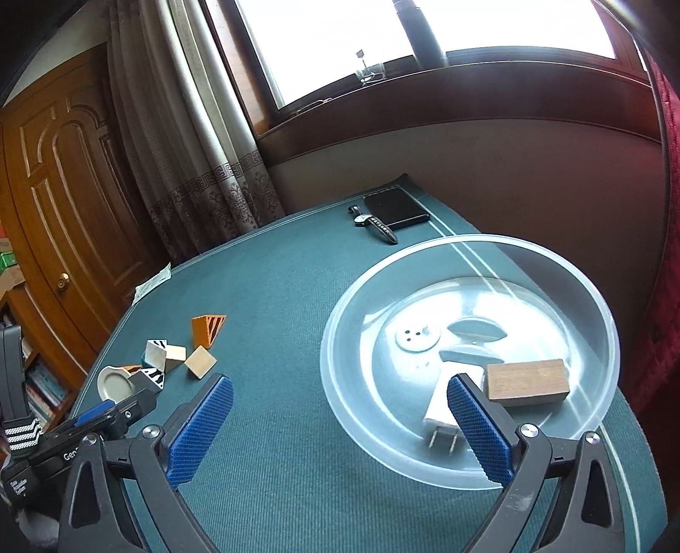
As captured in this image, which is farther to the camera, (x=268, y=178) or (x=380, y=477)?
(x=268, y=178)

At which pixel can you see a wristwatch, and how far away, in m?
[374,223], 0.364 m

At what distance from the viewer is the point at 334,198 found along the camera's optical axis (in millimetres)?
683

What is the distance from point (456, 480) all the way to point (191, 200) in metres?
1.04

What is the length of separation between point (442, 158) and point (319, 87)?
405 mm

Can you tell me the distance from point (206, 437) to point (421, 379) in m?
0.14

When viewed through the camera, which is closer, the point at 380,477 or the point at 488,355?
the point at 380,477

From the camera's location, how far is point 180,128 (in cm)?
59.3

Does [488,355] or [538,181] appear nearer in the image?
[488,355]

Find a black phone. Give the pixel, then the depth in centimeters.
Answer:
(396, 208), 40.2 centimeters

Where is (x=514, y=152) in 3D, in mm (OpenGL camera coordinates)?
(317, 271, -348)

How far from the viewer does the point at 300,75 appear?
1.848ft

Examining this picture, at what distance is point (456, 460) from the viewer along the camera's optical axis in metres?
0.12

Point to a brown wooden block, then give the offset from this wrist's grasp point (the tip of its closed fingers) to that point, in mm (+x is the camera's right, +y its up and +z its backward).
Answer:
(527, 382), offset (116, -16, 0)

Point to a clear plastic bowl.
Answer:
[552,272]

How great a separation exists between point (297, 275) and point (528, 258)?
28.2cm

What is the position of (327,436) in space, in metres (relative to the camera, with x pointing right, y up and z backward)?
(-0.011, -0.096, -0.166)

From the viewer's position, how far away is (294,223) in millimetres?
527

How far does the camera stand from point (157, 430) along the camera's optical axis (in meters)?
0.06

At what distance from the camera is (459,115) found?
1.195ft

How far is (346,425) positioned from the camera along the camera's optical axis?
135 mm

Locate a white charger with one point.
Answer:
[440, 395]

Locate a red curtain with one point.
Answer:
[673, 241]
